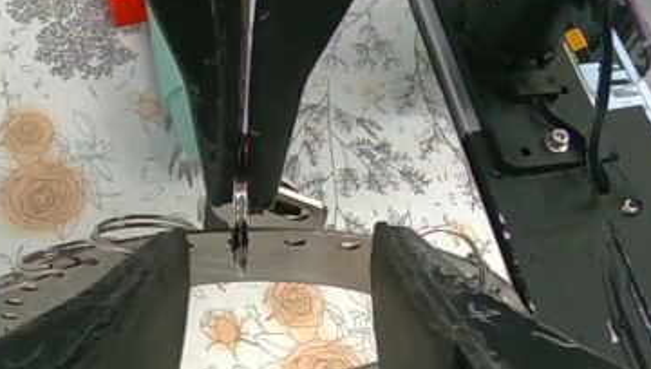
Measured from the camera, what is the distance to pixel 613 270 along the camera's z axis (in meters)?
0.42

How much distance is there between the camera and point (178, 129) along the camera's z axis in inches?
15.92

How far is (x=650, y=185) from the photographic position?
1.493ft

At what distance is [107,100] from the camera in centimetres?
43.3

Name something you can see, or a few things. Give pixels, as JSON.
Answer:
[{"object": "hoop", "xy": [277, 252]}]

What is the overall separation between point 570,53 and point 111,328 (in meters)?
0.47

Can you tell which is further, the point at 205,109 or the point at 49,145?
the point at 49,145

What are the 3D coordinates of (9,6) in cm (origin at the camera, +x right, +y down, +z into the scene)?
(-19.2, -10.8, 45.7)

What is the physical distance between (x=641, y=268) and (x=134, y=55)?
0.31 meters

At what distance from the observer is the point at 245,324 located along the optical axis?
379mm

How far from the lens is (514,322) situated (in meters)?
0.10

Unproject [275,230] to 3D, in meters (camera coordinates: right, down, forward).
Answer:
(-0.010, 0.009, 0.160)

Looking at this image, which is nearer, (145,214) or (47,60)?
(145,214)

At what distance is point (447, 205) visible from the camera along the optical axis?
1.419 ft

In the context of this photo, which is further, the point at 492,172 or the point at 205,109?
the point at 492,172

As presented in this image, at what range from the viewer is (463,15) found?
1.589 ft

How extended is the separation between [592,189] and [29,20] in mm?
344

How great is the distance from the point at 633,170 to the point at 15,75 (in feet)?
1.18
